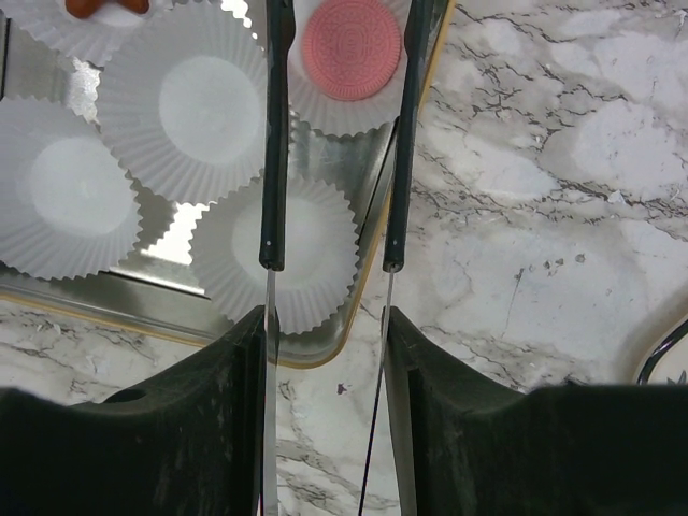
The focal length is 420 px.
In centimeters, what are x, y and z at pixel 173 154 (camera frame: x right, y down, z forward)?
(-8.4, -5.1, 20.2)

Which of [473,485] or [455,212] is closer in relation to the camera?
[473,485]

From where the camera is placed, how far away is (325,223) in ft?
0.67

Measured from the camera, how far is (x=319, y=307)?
0.21 metres

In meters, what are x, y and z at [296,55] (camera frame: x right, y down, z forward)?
(-0.023, -0.093, 0.190)

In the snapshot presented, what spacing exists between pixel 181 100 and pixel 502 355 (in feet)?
0.73

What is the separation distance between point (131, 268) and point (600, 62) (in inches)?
10.35

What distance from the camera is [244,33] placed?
17.4 centimetres

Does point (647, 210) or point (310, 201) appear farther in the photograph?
point (647, 210)

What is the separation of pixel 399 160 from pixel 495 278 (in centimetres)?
13.5

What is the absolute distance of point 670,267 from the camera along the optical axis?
9.47 inches

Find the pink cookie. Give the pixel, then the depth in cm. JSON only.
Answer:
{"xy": [347, 48], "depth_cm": 19.0}

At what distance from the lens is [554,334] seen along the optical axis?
0.815 ft

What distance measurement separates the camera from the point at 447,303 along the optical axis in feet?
0.79

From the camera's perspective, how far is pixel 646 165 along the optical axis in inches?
8.84

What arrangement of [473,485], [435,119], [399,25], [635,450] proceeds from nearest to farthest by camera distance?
1. [635,450]
2. [473,485]
3. [399,25]
4. [435,119]

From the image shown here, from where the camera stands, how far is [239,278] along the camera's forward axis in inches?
8.41

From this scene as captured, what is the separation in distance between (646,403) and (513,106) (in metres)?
0.21
